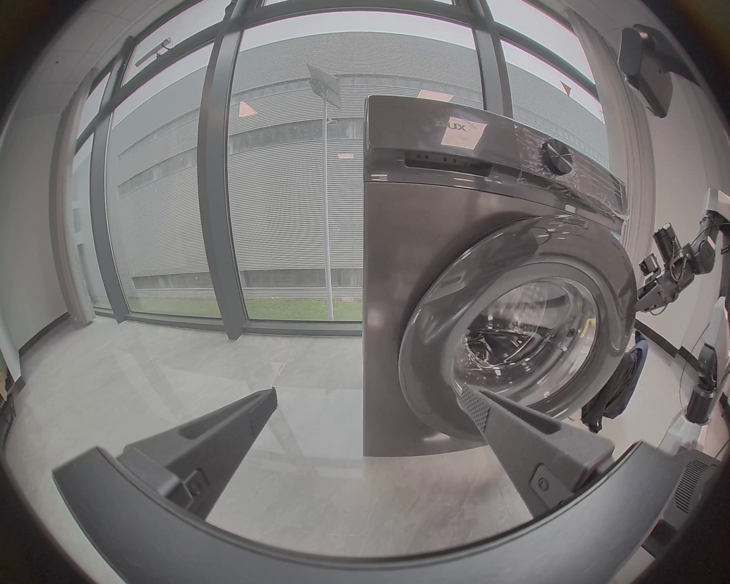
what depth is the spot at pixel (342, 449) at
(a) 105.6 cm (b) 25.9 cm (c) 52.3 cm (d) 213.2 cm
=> c
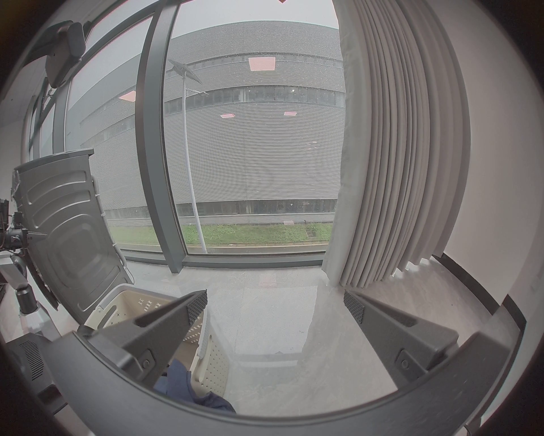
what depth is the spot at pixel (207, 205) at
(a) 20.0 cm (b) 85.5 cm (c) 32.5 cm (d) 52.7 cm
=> b
